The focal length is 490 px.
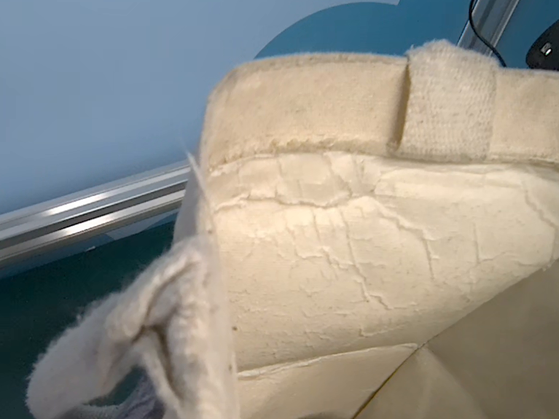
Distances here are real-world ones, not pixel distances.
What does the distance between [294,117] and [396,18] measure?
543 millimetres

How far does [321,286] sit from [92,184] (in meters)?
0.352

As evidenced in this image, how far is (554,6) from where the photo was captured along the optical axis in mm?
715

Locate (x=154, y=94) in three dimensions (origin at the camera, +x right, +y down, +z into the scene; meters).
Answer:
(-0.122, -0.101, 0.477)

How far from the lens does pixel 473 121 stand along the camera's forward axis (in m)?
0.176

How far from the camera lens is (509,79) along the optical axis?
0.177 metres

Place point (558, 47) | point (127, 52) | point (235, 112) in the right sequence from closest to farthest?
point (235, 112) < point (127, 52) < point (558, 47)

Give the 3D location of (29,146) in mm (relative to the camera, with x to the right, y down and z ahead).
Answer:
(-221, -54, 411)

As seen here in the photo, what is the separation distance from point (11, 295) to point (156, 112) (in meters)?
0.217

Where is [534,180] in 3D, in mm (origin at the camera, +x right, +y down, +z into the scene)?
(84, -7, 198)

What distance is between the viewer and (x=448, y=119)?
6.79 inches

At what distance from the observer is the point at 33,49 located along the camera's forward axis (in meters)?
0.377

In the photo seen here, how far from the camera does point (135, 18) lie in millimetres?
426

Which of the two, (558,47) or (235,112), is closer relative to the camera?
(235,112)

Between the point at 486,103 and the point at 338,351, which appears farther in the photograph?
the point at 338,351

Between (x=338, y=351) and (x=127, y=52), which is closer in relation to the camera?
(x=338, y=351)

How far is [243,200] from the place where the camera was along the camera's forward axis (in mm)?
156

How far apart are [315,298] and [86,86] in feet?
1.054

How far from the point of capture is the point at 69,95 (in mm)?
416

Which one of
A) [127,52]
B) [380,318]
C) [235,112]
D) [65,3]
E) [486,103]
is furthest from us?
[127,52]

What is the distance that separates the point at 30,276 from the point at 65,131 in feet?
0.429

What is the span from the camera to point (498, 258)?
0.219 metres

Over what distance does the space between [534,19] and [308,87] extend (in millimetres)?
670
